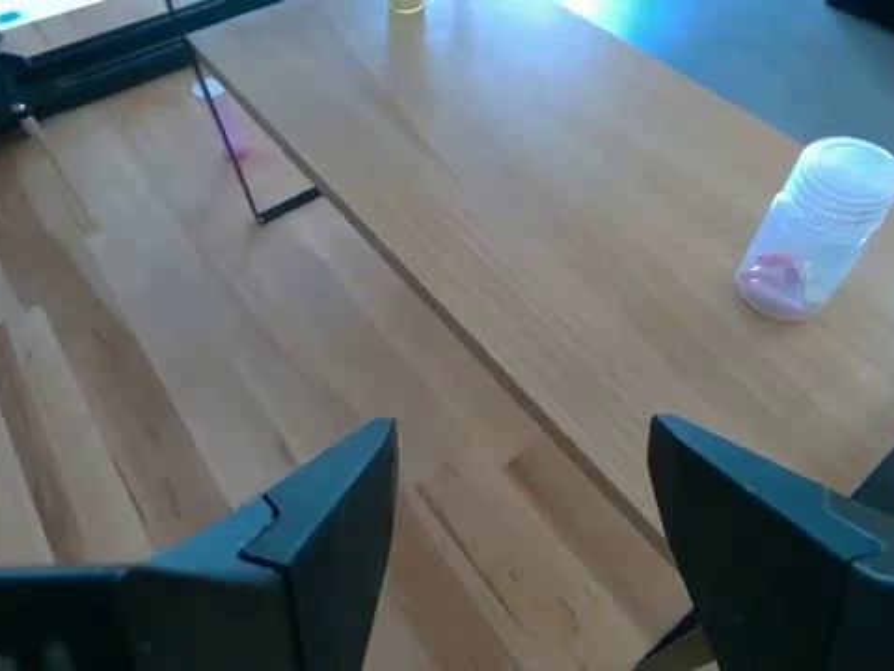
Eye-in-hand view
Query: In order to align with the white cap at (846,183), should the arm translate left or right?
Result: Looks like right.
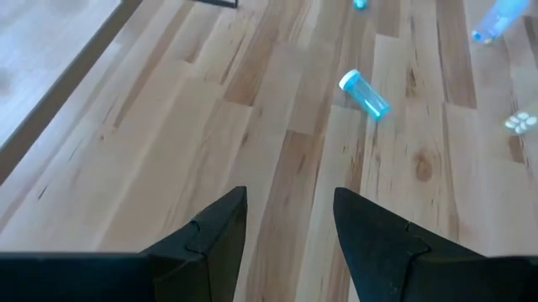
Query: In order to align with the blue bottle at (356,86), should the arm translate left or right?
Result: Looks like right.
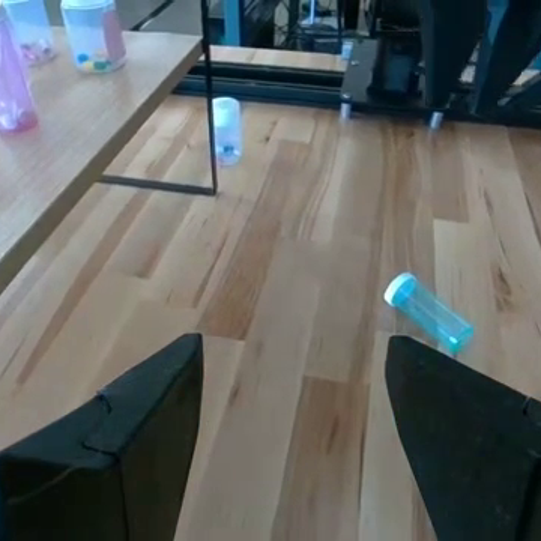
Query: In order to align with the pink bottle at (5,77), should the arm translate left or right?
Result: Looks like left.
